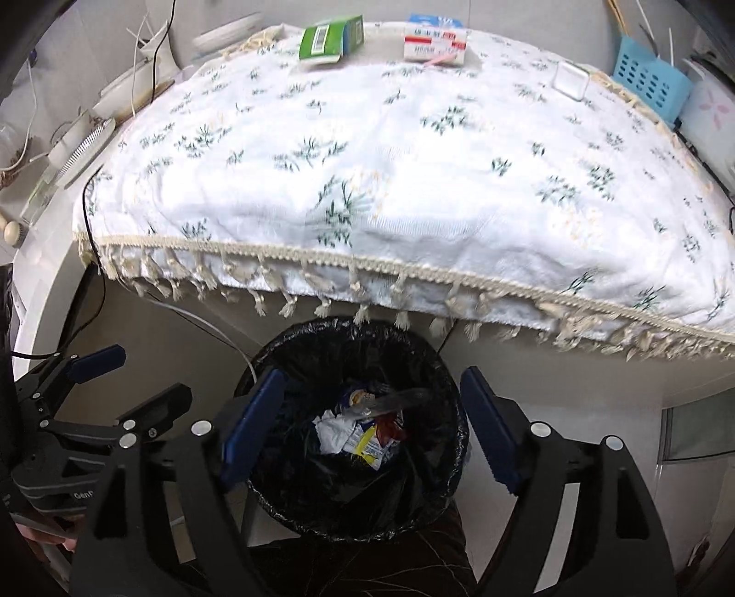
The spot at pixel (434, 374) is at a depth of 30.5cm.
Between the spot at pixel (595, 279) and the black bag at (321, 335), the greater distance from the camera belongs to the black bag at (321, 335).
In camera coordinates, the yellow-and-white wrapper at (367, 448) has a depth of 48.4cm.
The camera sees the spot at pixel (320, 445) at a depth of 48.4cm.
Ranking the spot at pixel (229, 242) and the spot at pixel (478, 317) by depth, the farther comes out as the spot at pixel (478, 317).
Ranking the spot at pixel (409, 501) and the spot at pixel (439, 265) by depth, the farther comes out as the spot at pixel (409, 501).
